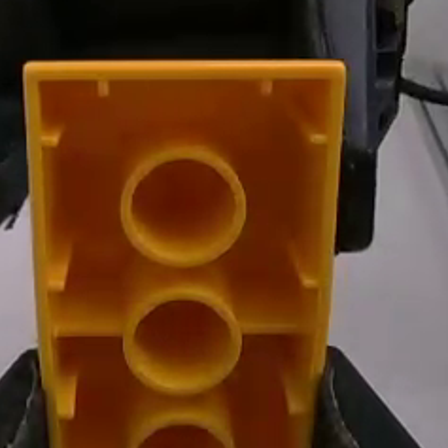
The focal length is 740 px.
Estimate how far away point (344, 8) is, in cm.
9.1
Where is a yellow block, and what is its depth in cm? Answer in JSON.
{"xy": [182, 176], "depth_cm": 8.4}
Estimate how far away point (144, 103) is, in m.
0.08
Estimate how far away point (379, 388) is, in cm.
43.8
